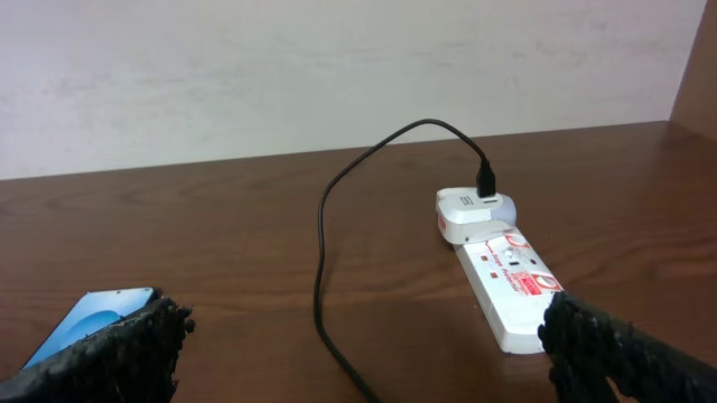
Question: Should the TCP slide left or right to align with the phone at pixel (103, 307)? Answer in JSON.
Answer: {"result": "left"}

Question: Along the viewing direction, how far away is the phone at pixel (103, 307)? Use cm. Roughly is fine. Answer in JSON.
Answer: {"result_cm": 34}

